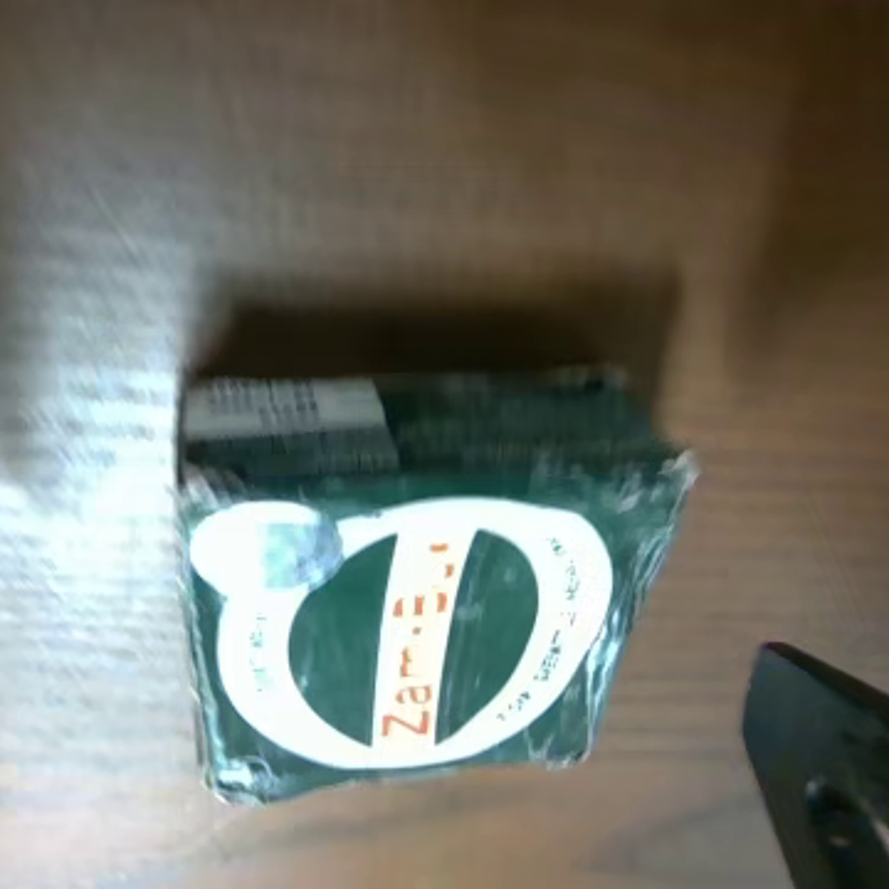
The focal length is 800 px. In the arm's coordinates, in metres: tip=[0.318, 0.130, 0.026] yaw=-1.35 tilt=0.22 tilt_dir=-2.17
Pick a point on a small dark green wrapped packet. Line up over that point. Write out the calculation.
Small dark green wrapped packet: at (435, 593)
Going straight down, the gripper lands at: (308, 641)
Gap right in the picture ≈ 0.018 m
Gap up in the picture ≈ 0.005 m
Picture right, in the arm's axes = (cos(yaw), sin(yaw)) = (cos(-1.35), sin(-1.35)) = (0.219, -0.976)
Picture up, in the arm's axes = (-sin(yaw), cos(yaw)) = (0.976, 0.219)
Move = gap right * picture right + gap up * picture up = 0.018 * (0.219, -0.976) + 0.005 * (0.976, 0.219) = (0.009, -0.016) m
Goal = tip + move = (0.318, 0.130) + (0.009, -0.016) = (0.327, 0.114) m
Length of the move = sqrt(0.009^2 + (-0.016)^2) = 0.018 m
Lined up before moving (within 0.02 m)? 0.018 < 0.02, so yes
